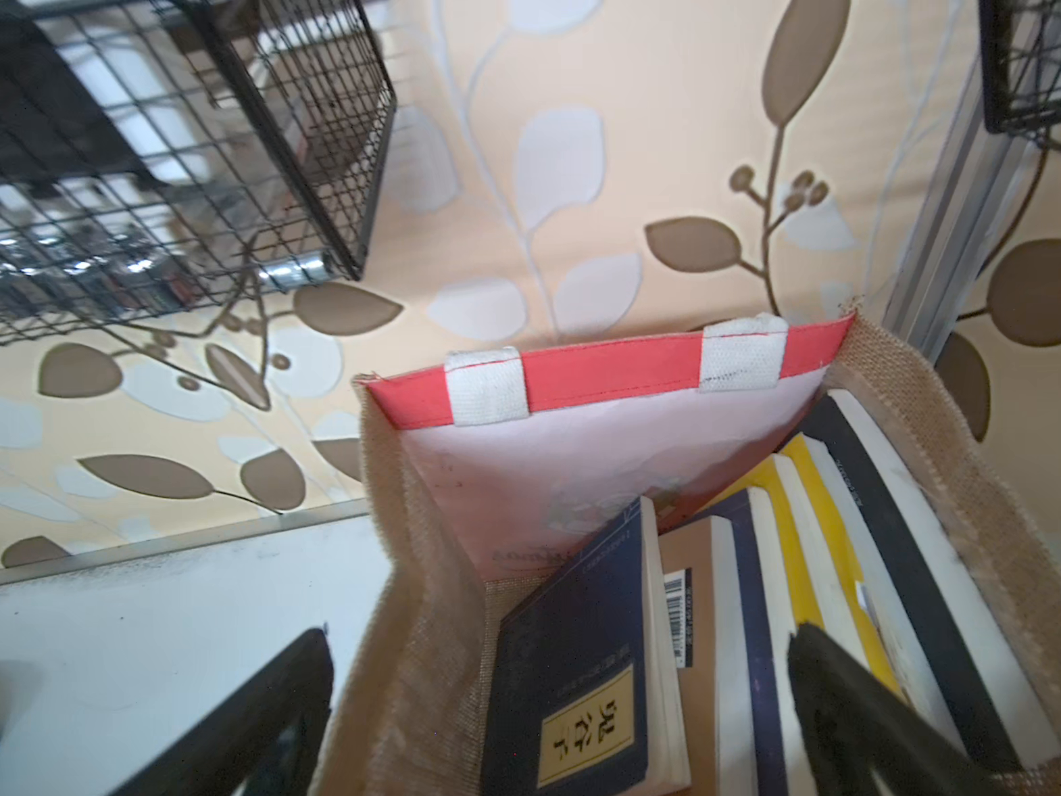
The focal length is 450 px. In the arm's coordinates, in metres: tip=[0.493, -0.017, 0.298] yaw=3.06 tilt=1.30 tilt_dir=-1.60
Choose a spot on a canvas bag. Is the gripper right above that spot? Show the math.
Canvas bag: at (618, 393)
Going straight down, the gripper lands at: (623, 792)
Error right in the picture ≈ 0.021 m
Error up in the picture ≈ 0.140 m
Picture right, in the arm's axes = (cos(yaw), sin(yaw)) = (cos(3.06), sin(3.06)) = (-0.997, 0.082)
Picture up, in the arm's axes = (-sin(yaw), cos(yaw)) = (-0.082, -0.997)
Move = error right × picture right + error up × picture up = 0.021 × (-0.997, 0.082) + 0.140 × (-0.082, -0.997) = (-0.032, -0.138) m
Goal = tip + move = (0.493, -0.017) + (-0.032, -0.138) = (0.461, -0.155) m
Distance to move = √((-0.032)² + (-0.138)²) = 0.142 m
Lined up (within 0.02 m)? 0.142 ≥ 0.02, so no
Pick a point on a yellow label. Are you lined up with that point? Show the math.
Yellow label: at (586, 731)
Going straight down, the gripper lands at: (623, 792)
Error right in the picture ≈ -0.018 m
Error up in the picture ≈ 0.028 m
Picture right, in the arm's axes = (cos(yaw), sin(yaw)) = (cos(3.06), sin(3.06)) = (-0.997, 0.082)
Picture up, in the arm's axes = (-sin(yaw), cos(yaw)) = (-0.082, -0.997)
Move = error right × picture right + error up × picture up = -0.018 × (-0.997, 0.082) + 0.028 × (-0.082, -0.997) = (0.016, -0.029) m
Goal = tip + move = (0.493, -0.017) + (0.016, -0.029) = (0.509, -0.046) m
Distance to move = √(0.016² + (-0.029)²) = 0.033 m
Lined up (within 0.02 m)? 0.033 ≥ 0.02, so no
